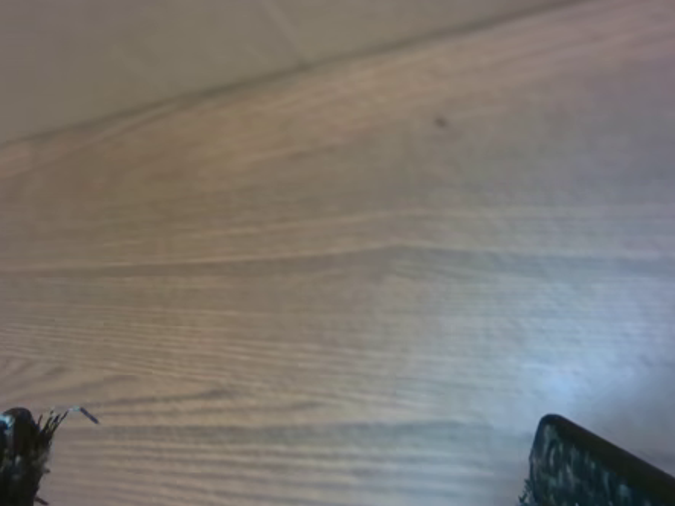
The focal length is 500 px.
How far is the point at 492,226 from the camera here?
0.978ft

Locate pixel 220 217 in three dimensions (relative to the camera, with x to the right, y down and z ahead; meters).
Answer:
(-0.095, -0.029, 0.392)

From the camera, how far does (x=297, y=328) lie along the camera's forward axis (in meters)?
0.332

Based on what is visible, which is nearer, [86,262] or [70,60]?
[70,60]

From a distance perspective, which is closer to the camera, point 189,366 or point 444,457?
point 444,457

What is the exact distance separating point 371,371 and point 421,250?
8.0 cm

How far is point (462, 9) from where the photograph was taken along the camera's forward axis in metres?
0.333

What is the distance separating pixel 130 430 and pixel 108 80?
1.022 feet

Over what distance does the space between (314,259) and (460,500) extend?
16.9cm

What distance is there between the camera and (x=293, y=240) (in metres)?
0.355

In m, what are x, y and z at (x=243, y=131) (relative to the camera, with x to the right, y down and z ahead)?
(-0.080, -0.101, 0.409)

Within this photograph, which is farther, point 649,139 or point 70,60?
point 70,60

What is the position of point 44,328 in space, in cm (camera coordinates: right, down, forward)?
(-28.0, 7.2, 44.7)

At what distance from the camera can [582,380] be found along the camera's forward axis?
10.07 inches

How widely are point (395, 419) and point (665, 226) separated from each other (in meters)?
0.173

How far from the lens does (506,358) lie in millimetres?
273

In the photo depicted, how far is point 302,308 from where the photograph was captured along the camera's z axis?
335 millimetres

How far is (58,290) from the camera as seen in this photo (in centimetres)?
45.5

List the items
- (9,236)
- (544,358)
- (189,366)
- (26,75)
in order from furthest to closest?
(9,236)
(26,75)
(189,366)
(544,358)

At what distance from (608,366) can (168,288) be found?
1.007 ft

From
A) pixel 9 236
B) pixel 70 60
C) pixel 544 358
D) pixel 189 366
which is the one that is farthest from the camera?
pixel 9 236

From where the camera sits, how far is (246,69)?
16.13 inches

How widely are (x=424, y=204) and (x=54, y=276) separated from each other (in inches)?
14.49
